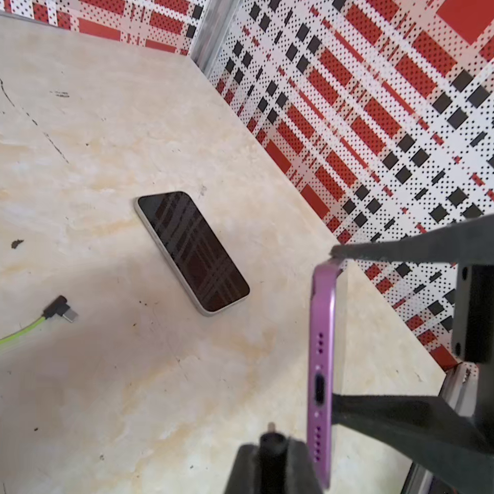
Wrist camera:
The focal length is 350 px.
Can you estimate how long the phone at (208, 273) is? 5.8 inches.
